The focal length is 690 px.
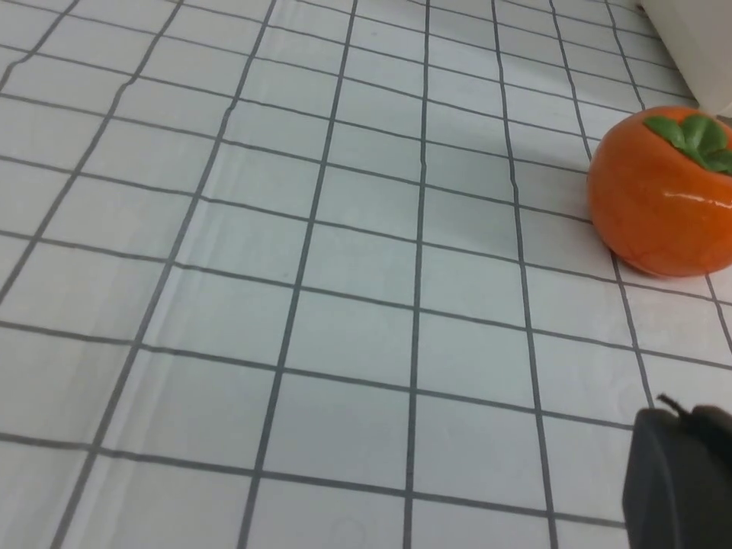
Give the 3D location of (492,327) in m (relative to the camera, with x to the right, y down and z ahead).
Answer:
(0.048, 0.020, 0.260)

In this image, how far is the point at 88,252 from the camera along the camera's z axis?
24.4 centimetres

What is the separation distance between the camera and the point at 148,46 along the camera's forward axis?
34.0 cm

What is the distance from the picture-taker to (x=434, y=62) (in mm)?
396

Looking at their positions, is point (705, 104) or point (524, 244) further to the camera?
point (705, 104)

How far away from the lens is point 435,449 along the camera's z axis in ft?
0.71

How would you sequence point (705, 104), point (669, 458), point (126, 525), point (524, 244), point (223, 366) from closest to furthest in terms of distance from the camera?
1. point (669, 458)
2. point (126, 525)
3. point (223, 366)
4. point (524, 244)
5. point (705, 104)

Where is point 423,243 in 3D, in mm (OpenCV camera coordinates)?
(24, -13, 285)

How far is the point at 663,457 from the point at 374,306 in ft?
0.54

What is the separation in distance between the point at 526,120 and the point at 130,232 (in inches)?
8.75

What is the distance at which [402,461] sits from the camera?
21.2cm

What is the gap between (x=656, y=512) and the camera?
0.314 feet

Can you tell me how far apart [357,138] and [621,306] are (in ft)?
0.47

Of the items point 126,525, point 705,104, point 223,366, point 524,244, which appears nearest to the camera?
point 126,525

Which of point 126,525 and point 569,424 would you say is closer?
point 126,525

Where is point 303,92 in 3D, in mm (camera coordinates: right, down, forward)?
(-30, -89, 343)

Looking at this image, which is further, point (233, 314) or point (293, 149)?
point (293, 149)

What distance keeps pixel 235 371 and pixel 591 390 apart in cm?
12.8

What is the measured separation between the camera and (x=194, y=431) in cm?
20.5

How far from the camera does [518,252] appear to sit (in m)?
0.29

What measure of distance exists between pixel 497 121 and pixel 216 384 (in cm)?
22.3

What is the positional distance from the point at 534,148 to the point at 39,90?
23.1 cm

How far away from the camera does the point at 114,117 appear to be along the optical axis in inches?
11.72
